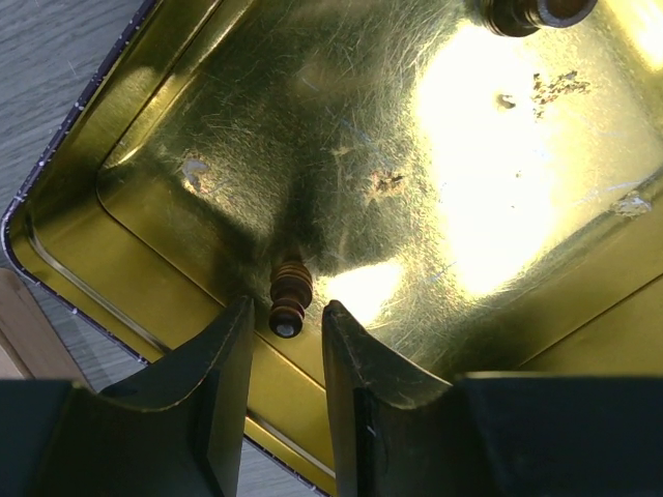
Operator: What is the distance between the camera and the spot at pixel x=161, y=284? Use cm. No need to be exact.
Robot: The spot at pixel x=161, y=284 appears at a camera distance of 15 cm.
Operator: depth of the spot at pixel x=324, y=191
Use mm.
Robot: The spot at pixel x=324, y=191 sits 155 mm from the camera.
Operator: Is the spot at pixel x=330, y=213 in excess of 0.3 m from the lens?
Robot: no
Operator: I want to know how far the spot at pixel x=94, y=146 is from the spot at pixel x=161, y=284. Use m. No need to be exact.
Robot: The actual distance between the spot at pixel x=94, y=146 and the spot at pixel x=161, y=284 is close to 0.05 m.
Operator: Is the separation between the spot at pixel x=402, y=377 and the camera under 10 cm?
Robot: yes
